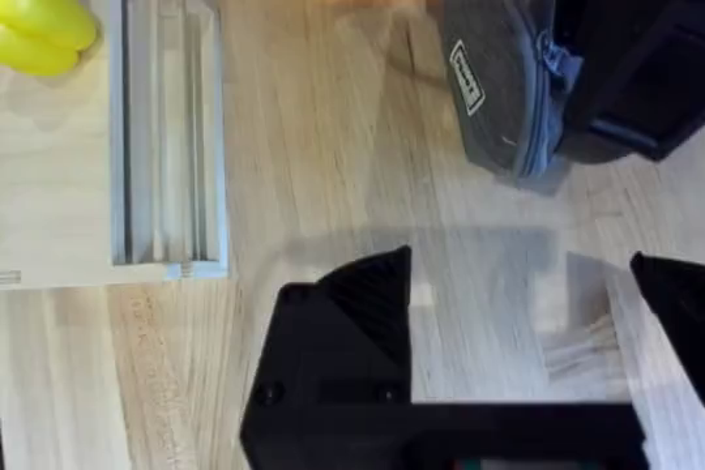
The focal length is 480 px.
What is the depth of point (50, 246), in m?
0.267
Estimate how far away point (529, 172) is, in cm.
26.2
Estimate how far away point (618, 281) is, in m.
0.294
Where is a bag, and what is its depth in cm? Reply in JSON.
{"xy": [512, 72], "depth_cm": 22.9}
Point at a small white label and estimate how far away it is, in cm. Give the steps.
Pixel: (471, 89)
Edge pixels: (456, 43), (477, 108)
Size in the image = sqrt((477 - 456)^2 + (108 - 43)^2) = 68 px
Physical size: about 4.1 cm
Distance from the camera = focal length * physical size / size in the image = 480 * 4.1 / 68 = 28.9 cm
